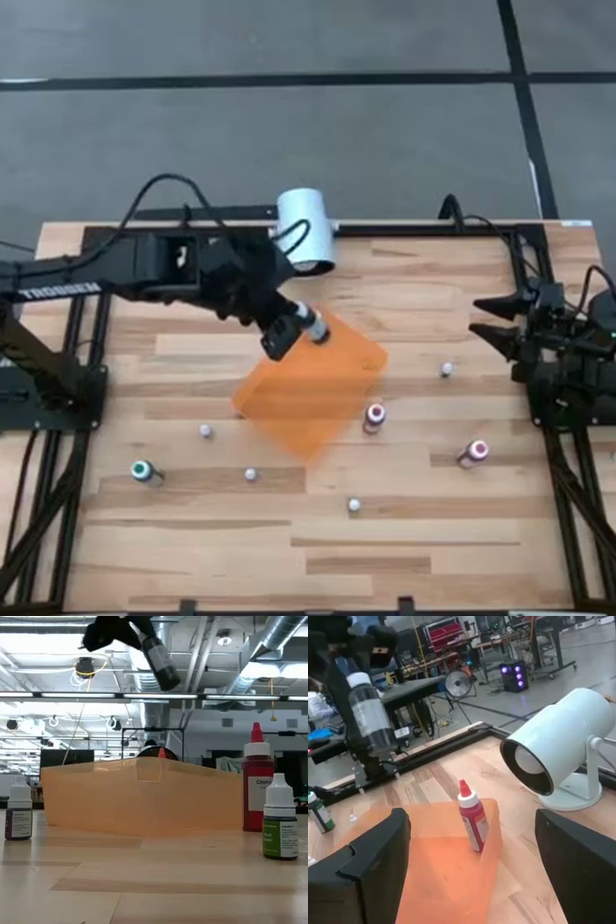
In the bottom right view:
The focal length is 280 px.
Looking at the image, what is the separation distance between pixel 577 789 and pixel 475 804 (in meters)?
0.196

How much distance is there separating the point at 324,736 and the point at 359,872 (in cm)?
129.5

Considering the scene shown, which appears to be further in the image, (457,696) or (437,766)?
(457,696)

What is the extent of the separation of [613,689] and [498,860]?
375.6cm

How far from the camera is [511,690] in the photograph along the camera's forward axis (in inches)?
179.65

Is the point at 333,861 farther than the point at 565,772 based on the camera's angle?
No

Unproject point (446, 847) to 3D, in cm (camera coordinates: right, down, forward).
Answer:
(-2.5, 12.8, 45.8)

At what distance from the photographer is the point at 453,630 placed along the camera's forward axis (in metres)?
4.364

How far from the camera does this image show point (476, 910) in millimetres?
310

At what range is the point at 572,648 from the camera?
547.9cm

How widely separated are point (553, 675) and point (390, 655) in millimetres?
4577

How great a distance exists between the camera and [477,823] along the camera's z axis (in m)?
0.401

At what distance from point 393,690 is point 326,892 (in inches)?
61.85

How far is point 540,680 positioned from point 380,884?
4.974 meters

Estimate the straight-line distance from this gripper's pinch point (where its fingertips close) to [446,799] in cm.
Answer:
49.0

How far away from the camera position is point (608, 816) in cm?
41.9

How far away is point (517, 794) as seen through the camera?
0.537 m

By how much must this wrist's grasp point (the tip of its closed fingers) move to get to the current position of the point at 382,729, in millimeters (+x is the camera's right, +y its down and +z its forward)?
(-98, -66, 209)

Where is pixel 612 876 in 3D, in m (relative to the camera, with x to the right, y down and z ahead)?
(0.035, 0.025, 0.066)

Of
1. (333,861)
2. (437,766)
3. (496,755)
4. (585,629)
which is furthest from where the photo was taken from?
(585,629)

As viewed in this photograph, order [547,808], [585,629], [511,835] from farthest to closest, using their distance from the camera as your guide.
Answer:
[585,629]
[547,808]
[511,835]

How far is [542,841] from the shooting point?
10.1 cm

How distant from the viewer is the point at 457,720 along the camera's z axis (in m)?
4.006

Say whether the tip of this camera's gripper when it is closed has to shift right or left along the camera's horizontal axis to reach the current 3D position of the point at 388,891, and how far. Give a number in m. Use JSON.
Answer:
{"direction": "left", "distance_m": 0.025}

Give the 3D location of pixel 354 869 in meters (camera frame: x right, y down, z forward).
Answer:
(-0.024, 0.023, 0.061)

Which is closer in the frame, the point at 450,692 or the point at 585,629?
the point at 450,692

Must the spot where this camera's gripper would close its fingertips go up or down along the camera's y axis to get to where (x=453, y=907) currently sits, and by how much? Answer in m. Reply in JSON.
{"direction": "down", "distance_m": 0.157}
